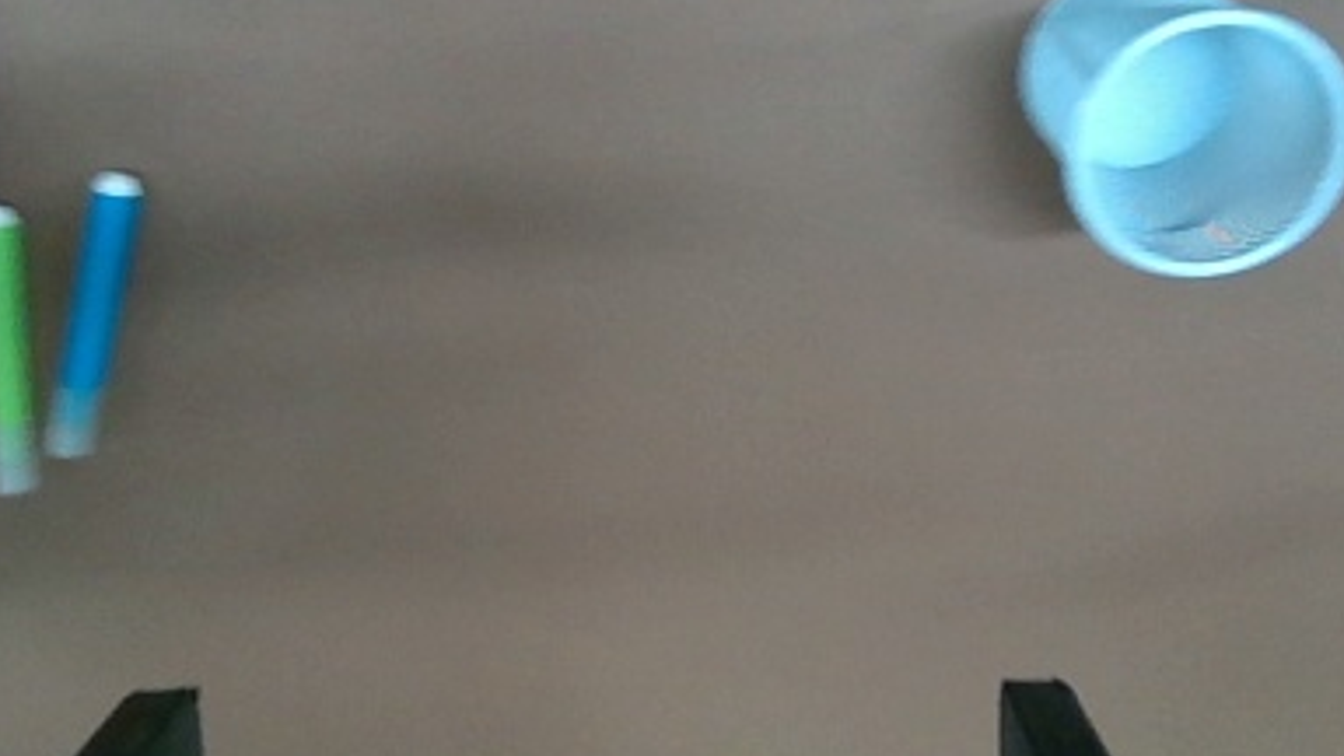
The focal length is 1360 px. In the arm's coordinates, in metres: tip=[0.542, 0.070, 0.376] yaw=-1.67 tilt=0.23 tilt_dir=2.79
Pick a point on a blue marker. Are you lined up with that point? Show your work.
Blue marker: at (113, 197)
Where the gripper would land: (709, 49)
Error right in the image ≈ -0.237 m
Error up in the image ≈ -0.056 m
Image right, in the arm's axes = (cos(yaw), sin(yaw)) = (cos(-1.67), sin(-1.67)) = (-0.099, -0.995)
Image up, in the arm's axes = (-sin(yaw), cos(yaw)) = (0.995, -0.099)
Move = error right × image right + error up × image up = -0.237 × (-0.099, -0.995) + (-0.056) × (0.995, -0.099) = (-0.032, 0.241) m
New position = tip + move = (0.542, 0.070) + (-0.032, 0.241) = (0.510, 0.311) m
Length of the move = √((-0.032)² + 0.241²) = 0.243 m
Lined up (within 0.02 m)? 0.243 ≥ 0.02, so no
